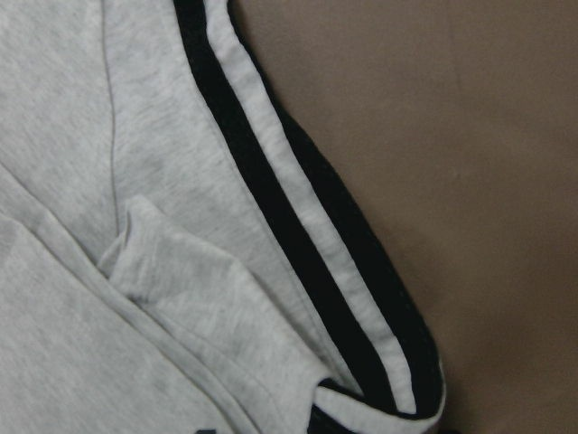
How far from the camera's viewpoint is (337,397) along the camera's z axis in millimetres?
139

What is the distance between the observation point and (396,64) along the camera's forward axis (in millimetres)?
144

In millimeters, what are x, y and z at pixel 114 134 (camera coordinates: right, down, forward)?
(-71, -33, 170)

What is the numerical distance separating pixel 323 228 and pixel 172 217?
0.06 meters

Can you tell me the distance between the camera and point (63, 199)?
17.6 cm

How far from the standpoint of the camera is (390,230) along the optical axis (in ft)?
0.48

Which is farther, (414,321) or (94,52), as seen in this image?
(94,52)

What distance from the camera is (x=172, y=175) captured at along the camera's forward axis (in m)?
0.16

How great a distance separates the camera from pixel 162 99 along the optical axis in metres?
0.16

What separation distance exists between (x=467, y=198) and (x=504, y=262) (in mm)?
24

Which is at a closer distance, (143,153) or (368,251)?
(368,251)

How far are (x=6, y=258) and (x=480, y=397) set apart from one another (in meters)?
0.20

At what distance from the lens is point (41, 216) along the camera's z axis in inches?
7.00

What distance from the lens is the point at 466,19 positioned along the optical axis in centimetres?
13.9

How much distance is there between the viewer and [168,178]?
165 millimetres

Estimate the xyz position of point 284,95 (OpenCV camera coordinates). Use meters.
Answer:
(-0.002, -0.044, 0.154)

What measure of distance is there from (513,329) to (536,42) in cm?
9.3

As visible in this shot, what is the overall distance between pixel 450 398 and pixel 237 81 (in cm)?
13.5

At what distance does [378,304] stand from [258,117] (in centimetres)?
8.0

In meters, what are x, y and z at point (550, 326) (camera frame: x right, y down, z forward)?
(0.084, 0.036, 0.134)
